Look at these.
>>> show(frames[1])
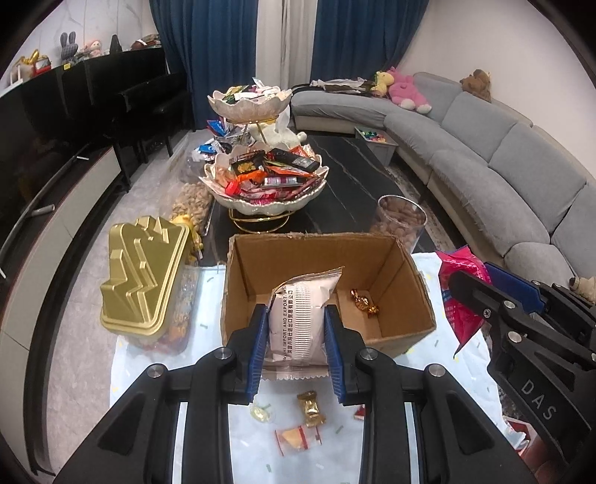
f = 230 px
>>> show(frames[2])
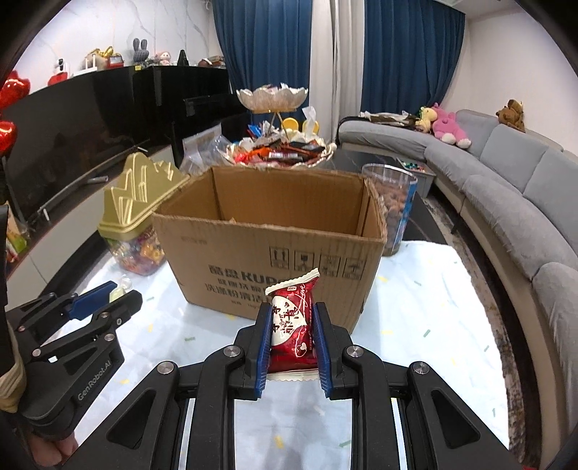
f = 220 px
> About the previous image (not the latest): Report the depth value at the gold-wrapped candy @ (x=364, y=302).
0.370 m
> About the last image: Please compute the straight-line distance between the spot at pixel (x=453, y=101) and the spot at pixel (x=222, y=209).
3.012 m
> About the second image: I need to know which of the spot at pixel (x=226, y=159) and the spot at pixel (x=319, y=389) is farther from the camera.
the spot at pixel (x=226, y=159)
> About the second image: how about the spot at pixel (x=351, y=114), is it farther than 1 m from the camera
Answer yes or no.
yes
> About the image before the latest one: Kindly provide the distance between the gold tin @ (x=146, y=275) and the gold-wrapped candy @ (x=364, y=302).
0.342 m
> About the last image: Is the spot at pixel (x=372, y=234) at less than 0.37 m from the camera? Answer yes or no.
yes
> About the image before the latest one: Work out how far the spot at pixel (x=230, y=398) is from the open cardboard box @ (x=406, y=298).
0.282 m
